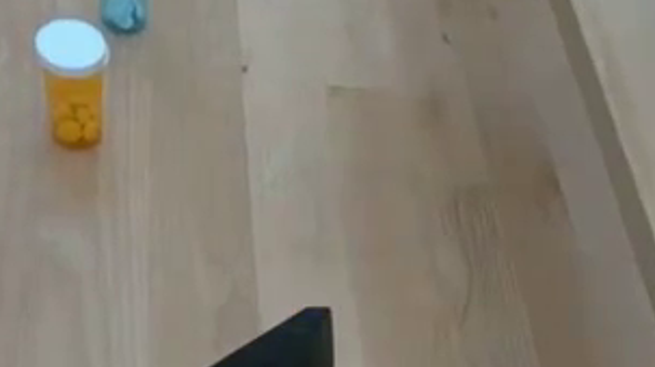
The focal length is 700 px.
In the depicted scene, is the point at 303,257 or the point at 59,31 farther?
the point at 303,257

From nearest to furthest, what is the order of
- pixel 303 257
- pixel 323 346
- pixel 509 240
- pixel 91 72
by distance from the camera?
pixel 323 346 < pixel 91 72 < pixel 303 257 < pixel 509 240

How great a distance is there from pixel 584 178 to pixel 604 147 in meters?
0.19

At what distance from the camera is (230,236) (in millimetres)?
346

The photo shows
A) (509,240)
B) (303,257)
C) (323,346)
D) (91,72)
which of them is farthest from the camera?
(509,240)

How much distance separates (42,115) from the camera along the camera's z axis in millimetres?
357

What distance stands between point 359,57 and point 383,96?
3.0cm

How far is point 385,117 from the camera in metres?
0.41

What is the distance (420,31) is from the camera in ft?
1.50

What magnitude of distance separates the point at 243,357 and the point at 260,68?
1.089ft

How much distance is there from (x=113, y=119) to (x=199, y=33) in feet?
0.25

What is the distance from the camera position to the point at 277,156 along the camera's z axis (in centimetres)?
37.7

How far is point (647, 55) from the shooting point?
0.27 metres

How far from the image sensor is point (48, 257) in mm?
321

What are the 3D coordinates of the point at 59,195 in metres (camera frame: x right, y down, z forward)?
(-0.119, 0.006, 0.337)

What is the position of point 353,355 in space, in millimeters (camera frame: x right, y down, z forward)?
(13, 81, 328)

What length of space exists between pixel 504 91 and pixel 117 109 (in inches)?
9.16

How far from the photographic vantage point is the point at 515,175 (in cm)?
41.2

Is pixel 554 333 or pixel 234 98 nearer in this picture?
pixel 554 333

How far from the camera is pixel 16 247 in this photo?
12.61 inches

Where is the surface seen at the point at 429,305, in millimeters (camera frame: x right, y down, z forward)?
(53, 62, 352)

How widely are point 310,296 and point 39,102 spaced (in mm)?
159

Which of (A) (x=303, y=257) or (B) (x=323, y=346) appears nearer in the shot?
(B) (x=323, y=346)
